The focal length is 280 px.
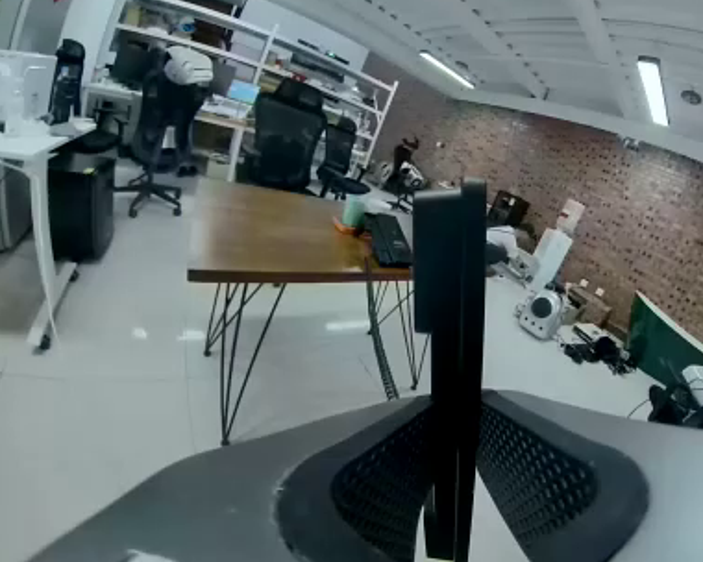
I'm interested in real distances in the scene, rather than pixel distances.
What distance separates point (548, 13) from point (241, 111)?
311.9 centimetres

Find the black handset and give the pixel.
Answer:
(450, 304)

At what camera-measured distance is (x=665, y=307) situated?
170.7cm

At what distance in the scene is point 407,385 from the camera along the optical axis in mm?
1308

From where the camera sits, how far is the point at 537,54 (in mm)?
2053

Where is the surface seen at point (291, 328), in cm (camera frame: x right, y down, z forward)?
(-30.6, 23.8, 147.6)

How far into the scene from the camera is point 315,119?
1.69m

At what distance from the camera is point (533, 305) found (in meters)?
1.84

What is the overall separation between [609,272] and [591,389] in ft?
5.62

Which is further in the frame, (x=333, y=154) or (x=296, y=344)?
(x=333, y=154)

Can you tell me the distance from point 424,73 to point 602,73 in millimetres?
2932

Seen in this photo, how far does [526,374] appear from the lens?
4.881 ft

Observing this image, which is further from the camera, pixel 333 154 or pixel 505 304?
pixel 333 154

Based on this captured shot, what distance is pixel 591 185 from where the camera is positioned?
7.687 ft

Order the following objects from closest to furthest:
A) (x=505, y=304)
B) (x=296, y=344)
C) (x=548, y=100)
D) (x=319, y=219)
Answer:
(x=319, y=219), (x=296, y=344), (x=505, y=304), (x=548, y=100)

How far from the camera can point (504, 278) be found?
284.7 cm

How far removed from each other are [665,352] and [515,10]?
11.727 ft

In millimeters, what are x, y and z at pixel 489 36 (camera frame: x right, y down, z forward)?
(1359, -2768, 2140)
